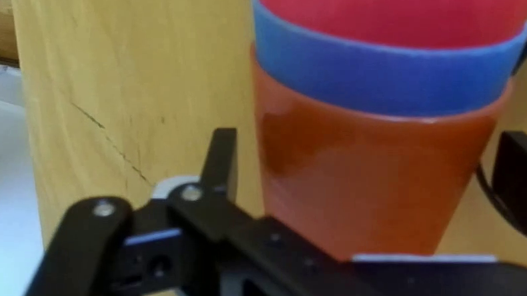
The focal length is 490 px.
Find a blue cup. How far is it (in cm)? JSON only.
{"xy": [366, 77], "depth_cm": 11.8}
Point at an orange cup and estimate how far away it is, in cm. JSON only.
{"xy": [366, 172], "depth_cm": 13.3}
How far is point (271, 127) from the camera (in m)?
0.145
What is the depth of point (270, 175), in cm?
15.7
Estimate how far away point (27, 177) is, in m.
0.870
